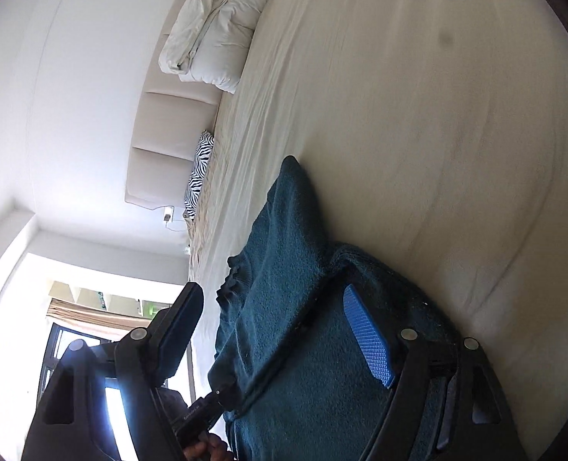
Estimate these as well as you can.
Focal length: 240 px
Pixel 111,177 lies at roughly 1687 mm from the camera.
The 3D distance between pixel 273,134 and pixel 152,233 comes to 2218 mm.
The distance from the camera to pixel 200,162 is 1464 mm.
